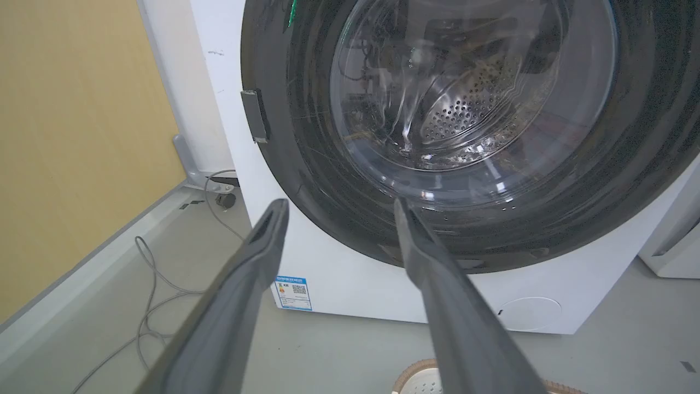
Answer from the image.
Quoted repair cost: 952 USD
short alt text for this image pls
Gripper facing a front-loading washing machine

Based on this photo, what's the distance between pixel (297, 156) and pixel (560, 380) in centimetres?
60.8 cm

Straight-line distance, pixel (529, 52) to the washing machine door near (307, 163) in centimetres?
29.4 cm

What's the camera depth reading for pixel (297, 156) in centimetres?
33.6 cm

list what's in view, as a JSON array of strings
["front-load washer", "gripper fingers", "grey cable", "blue and white label", "woven-rimmed basket", "yellowish wood panel", "grey floor"]

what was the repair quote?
952 USD

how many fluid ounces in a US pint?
There are 16 US fluid ounces in a US pint.

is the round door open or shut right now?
The round door looks shut.

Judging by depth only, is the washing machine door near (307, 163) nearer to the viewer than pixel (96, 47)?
yes

